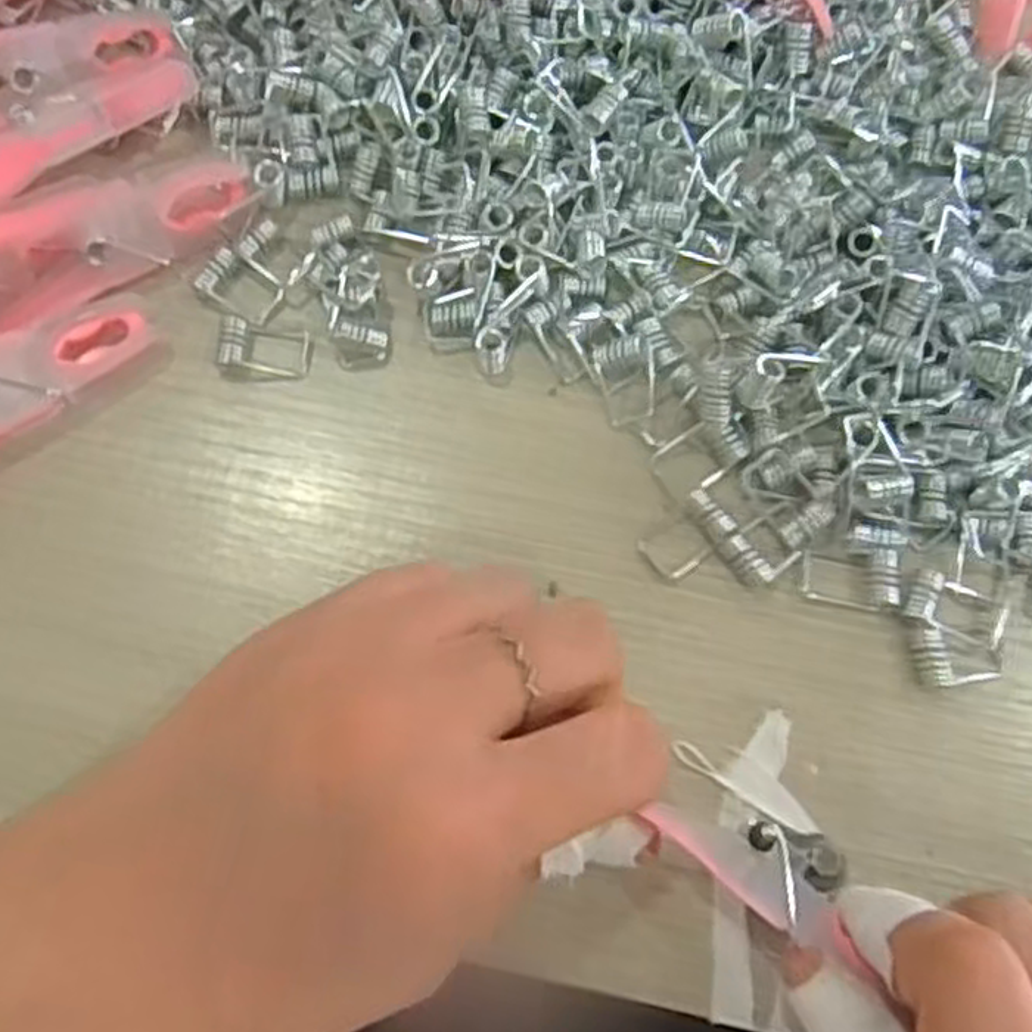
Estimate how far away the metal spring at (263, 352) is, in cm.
26.6
